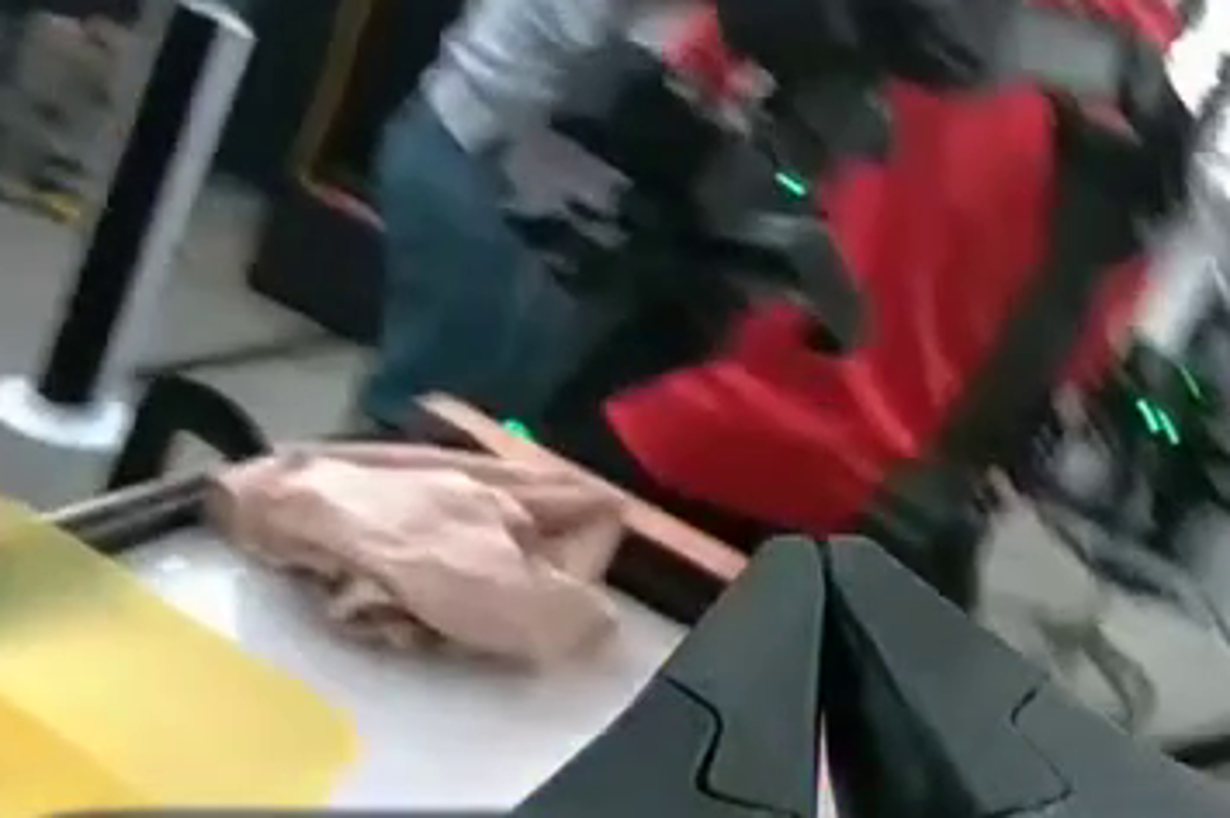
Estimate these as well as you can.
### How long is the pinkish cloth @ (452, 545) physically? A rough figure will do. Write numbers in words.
twenty-three centimetres

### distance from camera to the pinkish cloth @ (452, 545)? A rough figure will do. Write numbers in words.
fifty-nine centimetres

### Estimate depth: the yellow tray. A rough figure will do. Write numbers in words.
forty-three centimetres

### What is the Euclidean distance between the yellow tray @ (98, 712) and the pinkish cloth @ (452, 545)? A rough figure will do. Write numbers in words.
twenty centimetres

